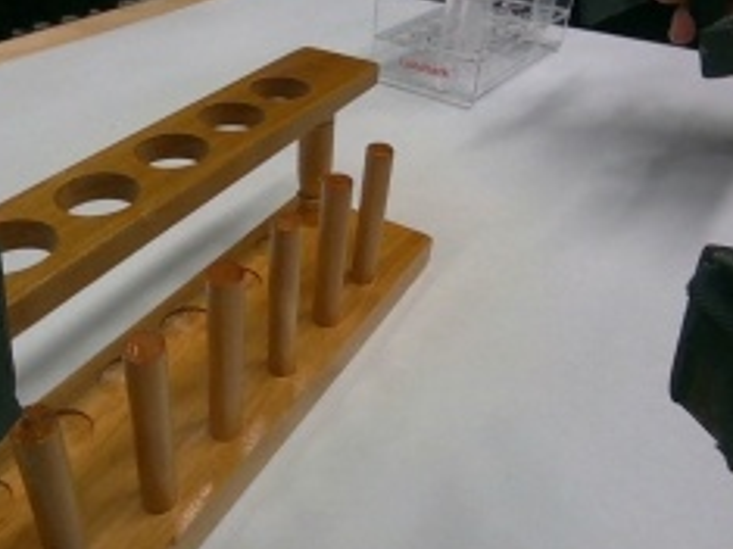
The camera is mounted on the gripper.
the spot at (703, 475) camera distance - 228 mm.
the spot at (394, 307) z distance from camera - 281 mm.
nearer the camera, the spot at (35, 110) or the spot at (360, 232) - The spot at (360, 232).
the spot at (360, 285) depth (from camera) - 265 mm.
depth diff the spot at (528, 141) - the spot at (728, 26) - 119 mm.
